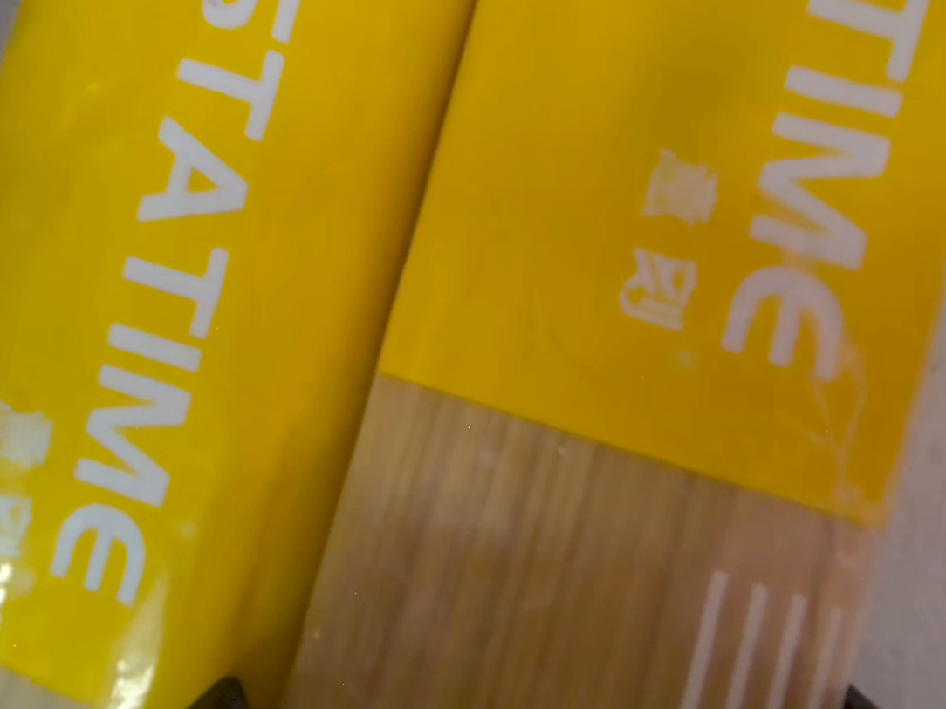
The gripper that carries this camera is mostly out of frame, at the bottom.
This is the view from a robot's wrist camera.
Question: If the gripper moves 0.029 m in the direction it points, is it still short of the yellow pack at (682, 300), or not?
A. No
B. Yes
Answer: A

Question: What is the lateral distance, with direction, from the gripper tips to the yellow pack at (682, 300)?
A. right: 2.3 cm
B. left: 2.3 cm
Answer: A

